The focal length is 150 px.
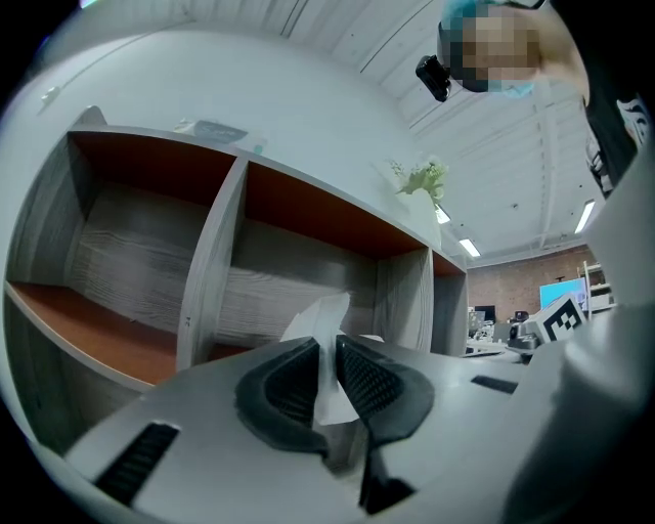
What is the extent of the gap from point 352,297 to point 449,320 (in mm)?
332

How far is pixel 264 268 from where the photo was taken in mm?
234

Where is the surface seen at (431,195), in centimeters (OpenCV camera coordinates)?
(29.9, -19.4, 37.9)

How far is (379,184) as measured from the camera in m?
0.425

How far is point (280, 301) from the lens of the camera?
0.784 feet

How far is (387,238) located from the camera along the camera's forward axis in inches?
9.61

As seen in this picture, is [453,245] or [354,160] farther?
[453,245]

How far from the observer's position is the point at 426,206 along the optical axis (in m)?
0.357

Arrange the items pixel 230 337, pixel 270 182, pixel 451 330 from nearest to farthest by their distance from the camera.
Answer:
pixel 270 182, pixel 230 337, pixel 451 330

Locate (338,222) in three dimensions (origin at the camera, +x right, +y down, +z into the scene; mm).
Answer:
(14, -57, 216)

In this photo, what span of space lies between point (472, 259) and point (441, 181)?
4.850m

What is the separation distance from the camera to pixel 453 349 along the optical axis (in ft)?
1.096

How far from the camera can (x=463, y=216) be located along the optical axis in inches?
90.40

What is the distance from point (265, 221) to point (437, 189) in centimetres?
47.6

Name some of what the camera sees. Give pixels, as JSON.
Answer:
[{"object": "tissue", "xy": [322, 325]}]

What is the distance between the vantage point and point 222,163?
11.9cm

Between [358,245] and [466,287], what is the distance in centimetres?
36.5

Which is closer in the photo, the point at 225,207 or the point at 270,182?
the point at 225,207
